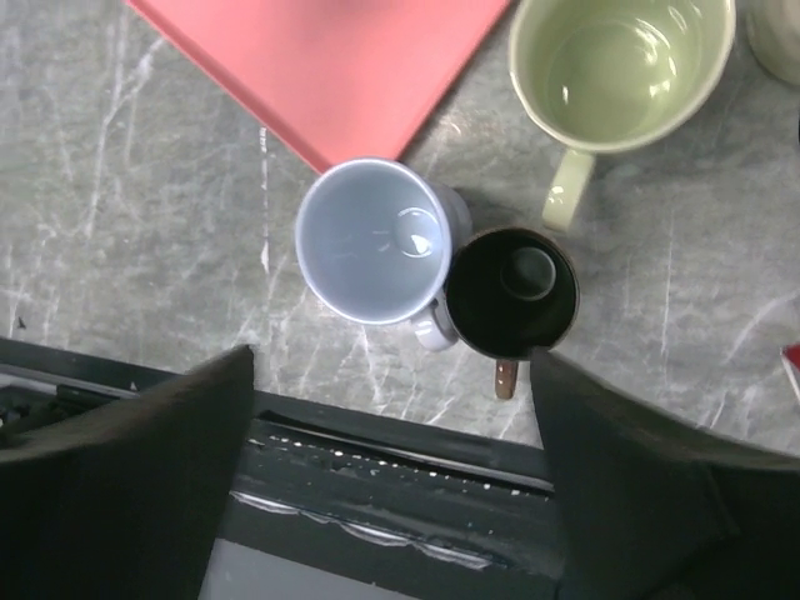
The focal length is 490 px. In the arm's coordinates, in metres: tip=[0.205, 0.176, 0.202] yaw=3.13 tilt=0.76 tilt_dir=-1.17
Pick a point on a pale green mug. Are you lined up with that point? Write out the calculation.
Pale green mug: at (609, 74)
Spot straight below the gripper: (507, 275)
Error right in the image: about 0.055 m
Error up in the image: about 0.119 m
Image right, in the arm's axes = (cos(yaw), sin(yaw)) = (cos(3.13), sin(3.13)) = (-1.000, 0.012)
Image up, in the arm's axes = (-sin(yaw), cos(yaw)) = (-0.012, -1.000)
Move = error right * image right + error up * image up = 0.055 * (-1.000, 0.012) + 0.119 * (-0.012, -1.000) = (-0.056, -0.118) m
Target = tip + move = (0.205, 0.176) + (-0.056, -0.118) = (0.149, 0.058) m
Length of the move = sqrt((-0.056)^2 + (-0.118)^2) = 0.131 m
Lined up (within 0.02 m)? 0.131 >= 0.02, so no
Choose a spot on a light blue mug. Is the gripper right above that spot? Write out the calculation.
Light blue mug: at (379, 230)
Spot straight below the gripper: (507, 275)
Error right in the image: about -0.075 m
Error up in the image: about 0.029 m
Image right, in the arm's axes = (cos(yaw), sin(yaw)) = (cos(3.13), sin(3.13)) = (-1.000, 0.012)
Image up, in the arm's axes = (-sin(yaw), cos(yaw)) = (-0.012, -1.000)
Move = error right * image right + error up * image up = -0.075 * (-1.000, 0.012) + 0.029 * (-0.012, -1.000) = (0.075, -0.030) m
Target = tip + move = (0.205, 0.176) + (0.075, -0.030) = (0.280, 0.146) m
Length of the move = sqrt(0.075^2 + (-0.030)^2) = 0.081 m
Lined up (within 0.02 m)? 0.081 >= 0.02, so no
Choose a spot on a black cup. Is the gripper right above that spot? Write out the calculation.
Black cup: at (513, 294)
Spot straight below the gripper: (507, 275)
Error right in the image: about 0.004 m
Error up in the image: about -0.012 m
Image right, in the arm's axes = (cos(yaw), sin(yaw)) = (cos(3.13), sin(3.13)) = (-1.000, 0.012)
Image up, in the arm's axes = (-sin(yaw), cos(yaw)) = (-0.012, -1.000)
Move = error right * image right + error up * image up = 0.004 * (-1.000, 0.012) + (-0.012) * (-0.012, -1.000) = (-0.004, 0.012) m
Target = tip + move = (0.205, 0.176) + (-0.004, 0.012) = (0.201, 0.188) m
Length of the move = sqrt((-0.004)^2 + 0.012^2) = 0.013 m
Lined up (within 0.02 m)? 0.013 < 0.02, so yes
